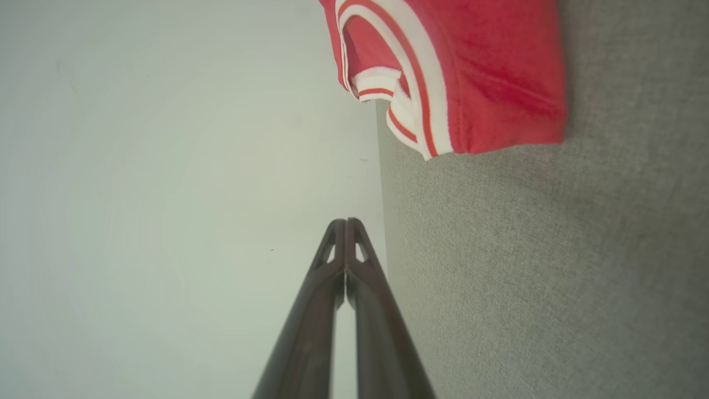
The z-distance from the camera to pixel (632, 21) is 8.2 cm.
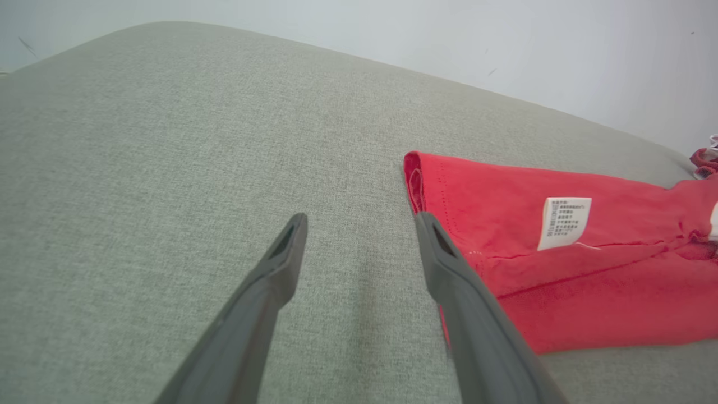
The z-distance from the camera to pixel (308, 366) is 12.1 cm.
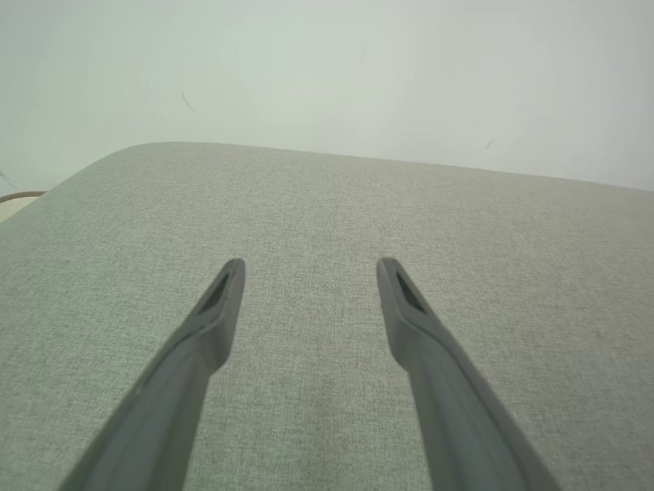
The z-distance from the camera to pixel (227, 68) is 54.6 cm.
